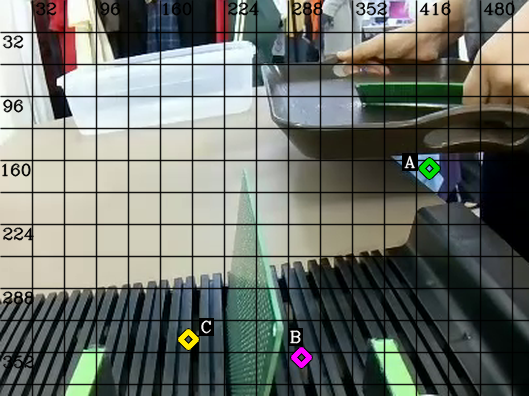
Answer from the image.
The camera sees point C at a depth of 22.4 cm.
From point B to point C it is 5.5 cm.
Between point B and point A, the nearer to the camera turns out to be point B.
